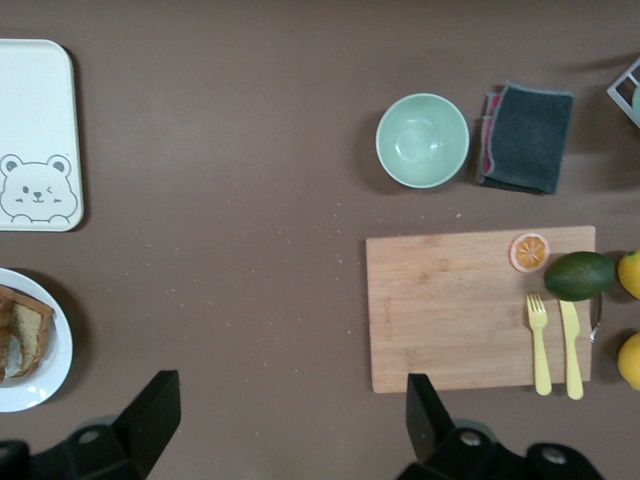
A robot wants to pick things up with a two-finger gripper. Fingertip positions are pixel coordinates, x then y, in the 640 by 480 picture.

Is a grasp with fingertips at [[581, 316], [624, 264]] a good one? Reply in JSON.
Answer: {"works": false, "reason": "slips"}

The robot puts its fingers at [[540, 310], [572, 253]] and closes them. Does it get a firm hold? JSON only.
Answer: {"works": false, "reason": "finger_hits_object"}

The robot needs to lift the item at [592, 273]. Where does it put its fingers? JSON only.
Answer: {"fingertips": [[560, 305], [588, 245]]}

